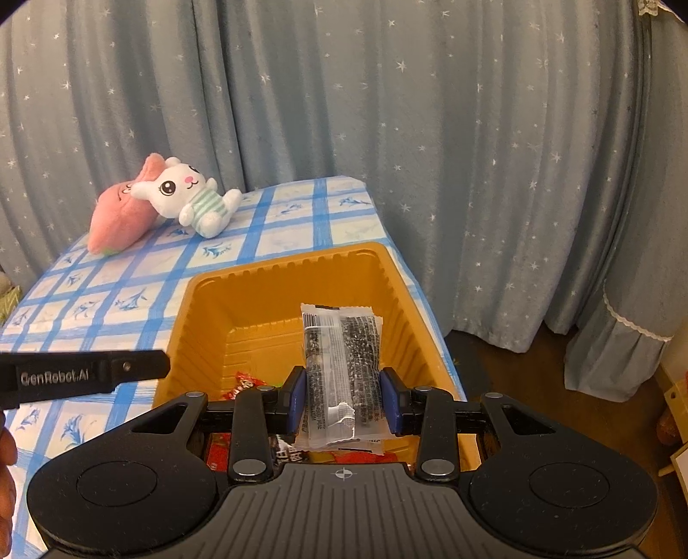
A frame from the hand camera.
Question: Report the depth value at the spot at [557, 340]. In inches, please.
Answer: Approximately 46.0 inches.

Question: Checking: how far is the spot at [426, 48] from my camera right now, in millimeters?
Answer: Approximately 539 millimeters.

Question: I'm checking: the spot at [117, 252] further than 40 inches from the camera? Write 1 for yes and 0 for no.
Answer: 0

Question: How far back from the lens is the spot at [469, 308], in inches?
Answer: Approximately 45.2 inches.

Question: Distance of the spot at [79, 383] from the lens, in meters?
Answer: Approximately 0.102 meters.

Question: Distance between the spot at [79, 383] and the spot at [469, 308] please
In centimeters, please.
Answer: Approximately 120.1 centimeters.

